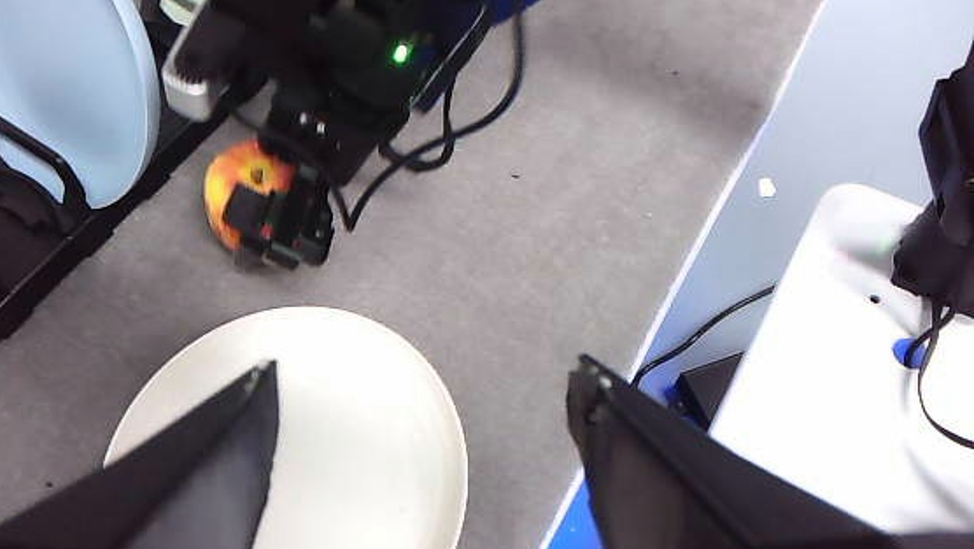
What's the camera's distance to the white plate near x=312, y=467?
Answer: 45.7 centimetres or so.
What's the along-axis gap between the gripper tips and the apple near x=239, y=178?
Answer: 36.5 centimetres in the pointing direction.
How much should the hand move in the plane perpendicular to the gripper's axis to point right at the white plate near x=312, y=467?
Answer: Move the gripper 6.6 centimetres to the left and 22.0 centimetres down.
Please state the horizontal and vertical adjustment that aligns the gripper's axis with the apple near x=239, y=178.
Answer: To line the gripper up with the apple near x=239, y=178 in its own frame, it should move 11.7 centimetres to the left and 7.4 centimetres down.
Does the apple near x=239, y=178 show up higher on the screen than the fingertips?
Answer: Yes.
